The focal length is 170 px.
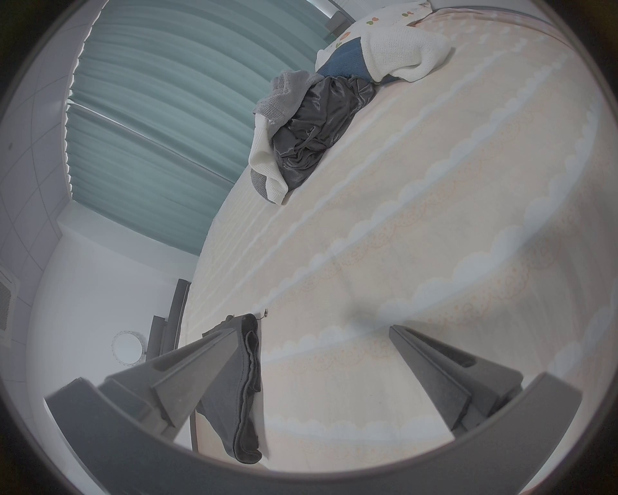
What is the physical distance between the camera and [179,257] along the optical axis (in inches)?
88.44

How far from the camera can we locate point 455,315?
71 mm

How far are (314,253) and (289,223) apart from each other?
3.60 inches

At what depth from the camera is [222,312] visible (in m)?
0.36

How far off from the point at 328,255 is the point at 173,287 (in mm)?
2940

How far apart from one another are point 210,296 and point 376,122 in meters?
0.62

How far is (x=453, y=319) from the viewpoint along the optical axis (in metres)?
0.07

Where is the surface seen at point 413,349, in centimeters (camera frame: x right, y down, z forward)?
(4.9, 4.7, 6.3)

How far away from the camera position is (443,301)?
0.262ft

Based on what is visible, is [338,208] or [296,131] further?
[296,131]

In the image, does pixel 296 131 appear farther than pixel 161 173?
No

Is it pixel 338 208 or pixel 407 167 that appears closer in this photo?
pixel 407 167

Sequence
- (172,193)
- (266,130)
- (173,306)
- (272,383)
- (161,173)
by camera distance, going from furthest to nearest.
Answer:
(173,306) > (172,193) > (161,173) > (266,130) > (272,383)

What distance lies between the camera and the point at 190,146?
1232mm

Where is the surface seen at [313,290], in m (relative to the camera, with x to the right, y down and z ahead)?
(0.005, 0.043, 0.167)

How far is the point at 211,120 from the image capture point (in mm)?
1106

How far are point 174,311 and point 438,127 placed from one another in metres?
2.92

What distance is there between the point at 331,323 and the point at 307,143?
253mm

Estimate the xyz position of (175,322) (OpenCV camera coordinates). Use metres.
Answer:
(-1.877, 1.050, 1.848)

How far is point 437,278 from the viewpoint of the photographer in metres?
0.09

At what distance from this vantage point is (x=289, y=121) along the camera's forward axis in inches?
9.05

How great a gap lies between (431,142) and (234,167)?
5.848 feet

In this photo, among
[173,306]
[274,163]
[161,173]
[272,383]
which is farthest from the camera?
[173,306]
